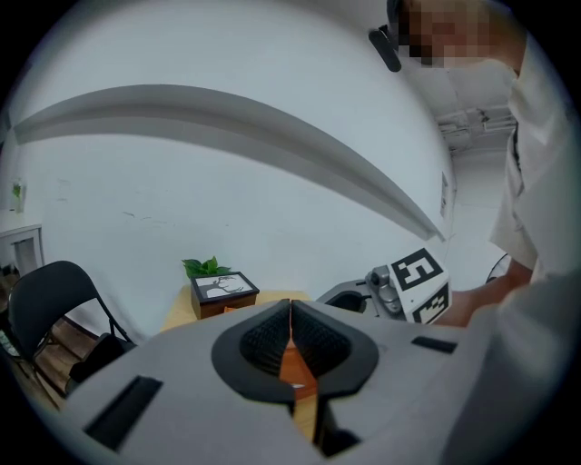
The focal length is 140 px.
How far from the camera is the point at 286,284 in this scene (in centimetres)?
71.9

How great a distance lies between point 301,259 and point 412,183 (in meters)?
1.022

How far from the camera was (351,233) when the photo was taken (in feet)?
2.751

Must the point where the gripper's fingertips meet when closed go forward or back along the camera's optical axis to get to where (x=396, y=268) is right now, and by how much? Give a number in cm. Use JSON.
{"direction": "forward", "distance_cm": 3.9}

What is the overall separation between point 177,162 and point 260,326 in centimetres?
68.1

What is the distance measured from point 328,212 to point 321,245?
18.8 centimetres

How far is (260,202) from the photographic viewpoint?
60.1cm

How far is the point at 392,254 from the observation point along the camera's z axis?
109.7 centimetres

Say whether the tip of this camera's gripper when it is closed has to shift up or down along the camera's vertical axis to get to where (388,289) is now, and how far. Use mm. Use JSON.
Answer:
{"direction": "down", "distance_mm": 20}

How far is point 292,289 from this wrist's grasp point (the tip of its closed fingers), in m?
0.683

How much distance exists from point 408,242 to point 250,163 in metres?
1.633

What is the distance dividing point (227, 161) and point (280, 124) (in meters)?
0.273

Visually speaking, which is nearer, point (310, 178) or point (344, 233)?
point (310, 178)

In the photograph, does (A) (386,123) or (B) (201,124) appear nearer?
(B) (201,124)

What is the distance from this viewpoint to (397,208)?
102.0 cm

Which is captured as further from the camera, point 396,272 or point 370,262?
point 370,262

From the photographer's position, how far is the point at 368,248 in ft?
3.049

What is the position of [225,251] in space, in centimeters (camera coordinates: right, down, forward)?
(-29.0, 8.2, 57.6)

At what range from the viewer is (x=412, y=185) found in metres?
0.813

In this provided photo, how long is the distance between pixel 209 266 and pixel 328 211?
0.645 metres

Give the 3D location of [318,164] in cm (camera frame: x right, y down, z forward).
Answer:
(14.6, -36.0, 67.4)

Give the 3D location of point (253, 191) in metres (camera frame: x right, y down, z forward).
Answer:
(-0.163, -0.184, 0.581)

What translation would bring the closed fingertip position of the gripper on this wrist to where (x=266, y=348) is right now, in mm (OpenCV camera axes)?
(-23, 20, -38)

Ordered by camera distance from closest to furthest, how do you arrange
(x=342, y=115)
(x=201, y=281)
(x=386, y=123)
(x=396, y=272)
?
(x=396, y=272) → (x=201, y=281) → (x=342, y=115) → (x=386, y=123)

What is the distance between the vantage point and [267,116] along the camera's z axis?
44.9 cm

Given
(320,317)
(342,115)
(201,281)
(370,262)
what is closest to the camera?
(320,317)

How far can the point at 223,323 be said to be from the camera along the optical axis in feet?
0.215
